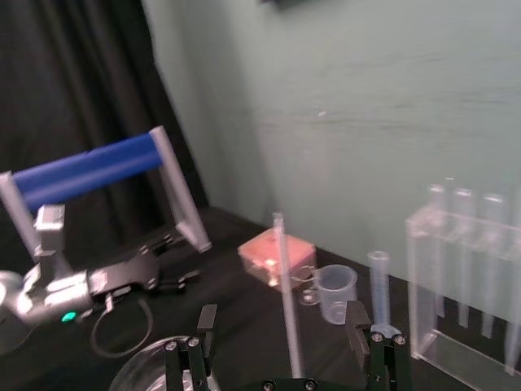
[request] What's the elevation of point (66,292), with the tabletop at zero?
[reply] 13.8 cm
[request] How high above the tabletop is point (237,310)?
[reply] 0.0 cm
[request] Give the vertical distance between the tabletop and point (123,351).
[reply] 0.0 cm
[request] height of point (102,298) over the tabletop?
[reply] 10.4 cm
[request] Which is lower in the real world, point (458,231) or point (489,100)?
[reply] point (458,231)
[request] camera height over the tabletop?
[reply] 36.3 cm
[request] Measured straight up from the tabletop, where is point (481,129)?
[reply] 15.9 cm
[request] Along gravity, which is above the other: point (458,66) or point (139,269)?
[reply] point (458,66)
